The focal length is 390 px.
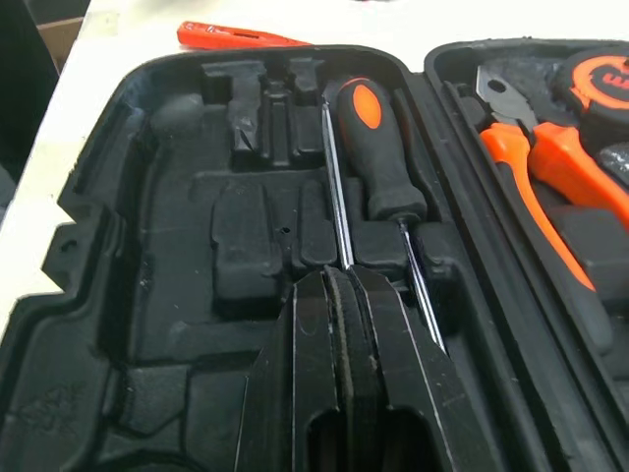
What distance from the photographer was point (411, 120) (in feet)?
0.580

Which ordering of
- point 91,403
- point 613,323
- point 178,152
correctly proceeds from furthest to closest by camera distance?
1. point 178,152
2. point 613,323
3. point 91,403

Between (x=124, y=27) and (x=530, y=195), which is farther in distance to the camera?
(x=124, y=27)

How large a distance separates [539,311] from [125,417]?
125mm

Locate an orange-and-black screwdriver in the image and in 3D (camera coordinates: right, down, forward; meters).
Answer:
(374, 147), at (0.026, -0.037, 0.163)

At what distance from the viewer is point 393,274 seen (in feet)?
0.434

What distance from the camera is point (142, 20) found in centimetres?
28.9

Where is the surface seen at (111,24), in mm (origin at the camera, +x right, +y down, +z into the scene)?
(-150, -158, 284)

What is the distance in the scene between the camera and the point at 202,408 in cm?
10.3

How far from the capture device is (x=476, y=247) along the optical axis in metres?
0.130

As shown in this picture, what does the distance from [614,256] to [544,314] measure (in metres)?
0.044

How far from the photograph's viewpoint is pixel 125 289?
13.3cm

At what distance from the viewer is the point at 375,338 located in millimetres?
65

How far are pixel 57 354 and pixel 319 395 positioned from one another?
9.5 centimetres

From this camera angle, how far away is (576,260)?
13.6cm

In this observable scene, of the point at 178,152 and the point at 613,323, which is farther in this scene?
the point at 178,152

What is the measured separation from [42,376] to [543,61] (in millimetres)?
266

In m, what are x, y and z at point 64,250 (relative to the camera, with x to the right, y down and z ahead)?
(-0.081, 0.004, 0.125)
